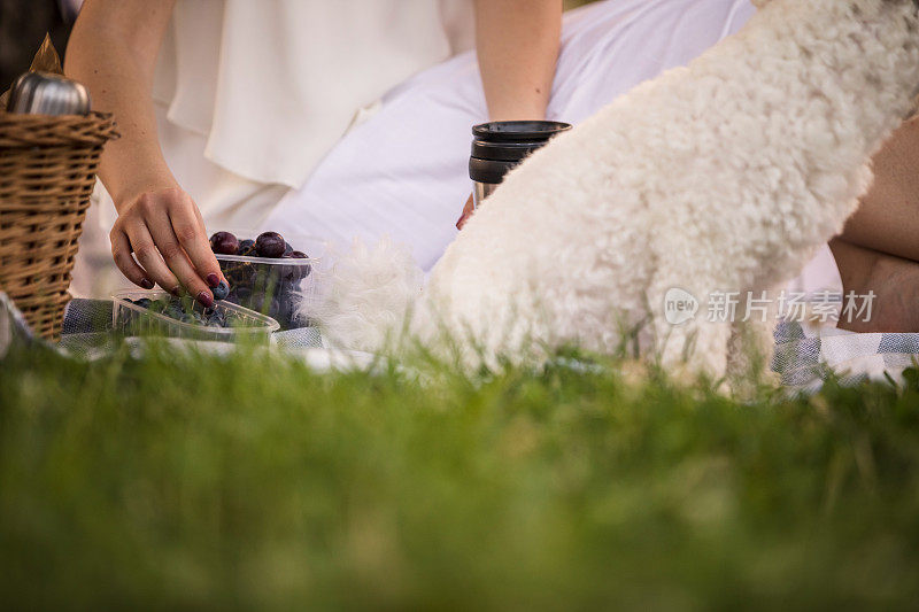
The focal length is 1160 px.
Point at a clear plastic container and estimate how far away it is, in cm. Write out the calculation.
Pixel: (190, 331)
Endpoints: (112, 312), (276, 331)
Size in the image = sqrt((276 - 112)^2 + (331 - 312)^2) = 165 px
Actual size: about 14.9 cm
Depth = focal length * actual size / size in the image = 1160 * 14.9 / 165 = 104.8 cm
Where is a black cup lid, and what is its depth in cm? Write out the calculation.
Pixel: (512, 138)
Endpoints: (472, 146), (570, 128)
Size in the image = sqrt((570 - 472)^2 + (146 - 128)^2) = 100 px
Actual size: about 9.1 cm
Depth = focal length * actual size / size in the image = 1160 * 9.1 / 100 = 105.6 cm
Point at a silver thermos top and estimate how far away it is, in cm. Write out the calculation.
Pixel: (48, 95)
Endpoints: (9, 92), (89, 99)
Size in the image = sqrt((89 - 9)^2 + (99 - 92)^2) = 80 px
Actual size: about 6.1 cm
Depth = focal length * actual size / size in the image = 1160 * 6.1 / 80 = 88.5 cm
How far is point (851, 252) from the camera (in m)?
1.44
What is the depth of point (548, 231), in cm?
88.4
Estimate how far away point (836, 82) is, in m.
0.85
